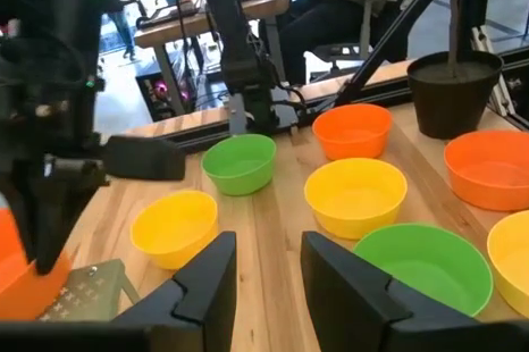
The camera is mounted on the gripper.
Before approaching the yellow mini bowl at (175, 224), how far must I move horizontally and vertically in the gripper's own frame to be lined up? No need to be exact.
left: 4 inches, down: 7 inches
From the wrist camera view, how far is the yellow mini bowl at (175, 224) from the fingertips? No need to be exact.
17 inches
